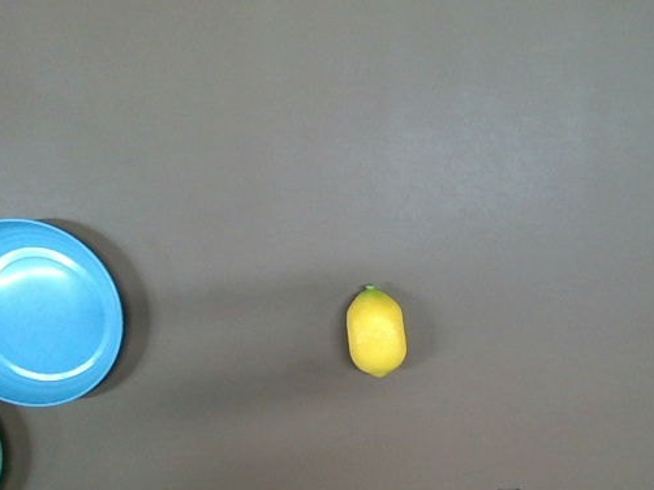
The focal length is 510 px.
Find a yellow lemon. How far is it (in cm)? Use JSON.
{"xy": [377, 332], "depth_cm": 48.0}
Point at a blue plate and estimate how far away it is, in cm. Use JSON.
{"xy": [41, 314], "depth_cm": 53.1}
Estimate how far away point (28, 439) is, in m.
0.57
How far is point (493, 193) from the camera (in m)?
0.52
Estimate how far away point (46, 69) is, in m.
0.49
